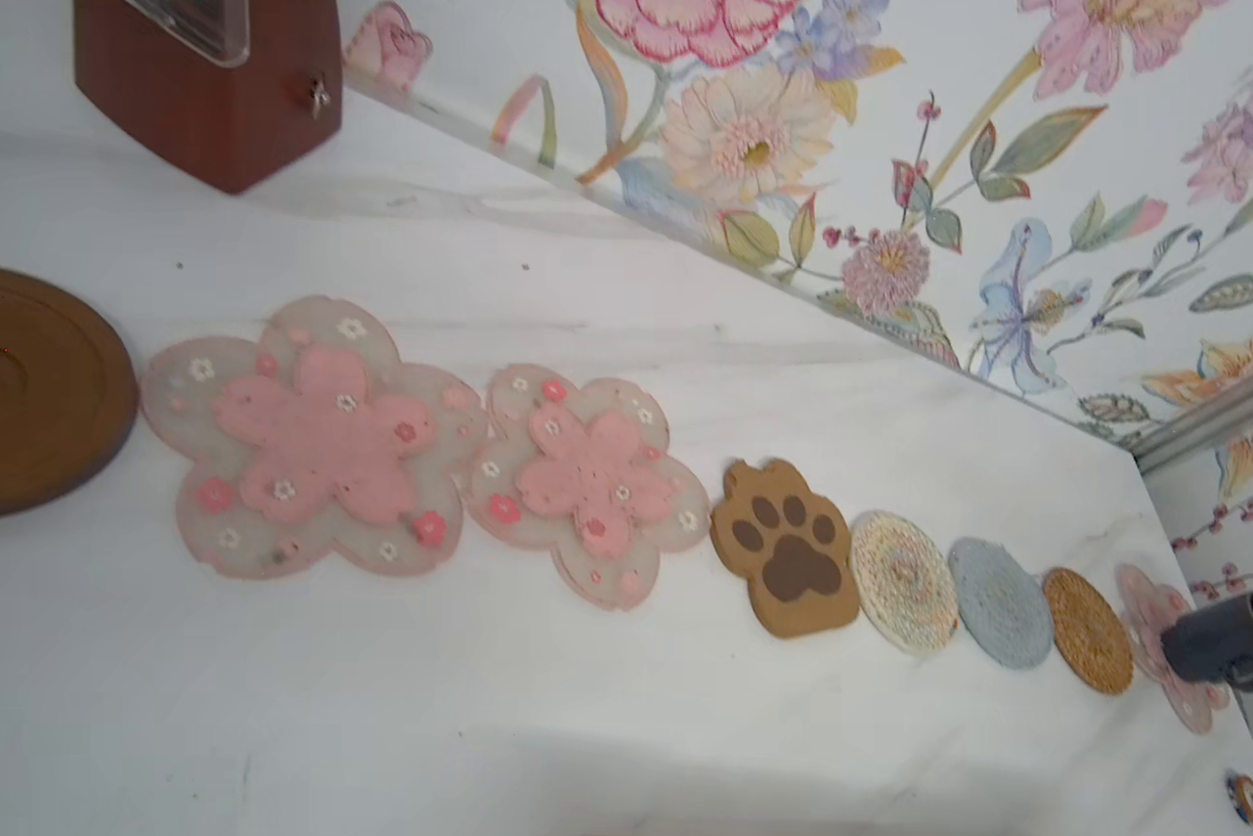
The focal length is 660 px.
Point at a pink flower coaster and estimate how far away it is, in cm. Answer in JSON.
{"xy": [329, 440], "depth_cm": 33.0}
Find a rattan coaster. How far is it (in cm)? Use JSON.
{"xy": [1092, 639], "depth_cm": 57.7}
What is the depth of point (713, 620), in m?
0.395
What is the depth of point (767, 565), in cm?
43.1
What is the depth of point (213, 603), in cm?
27.5
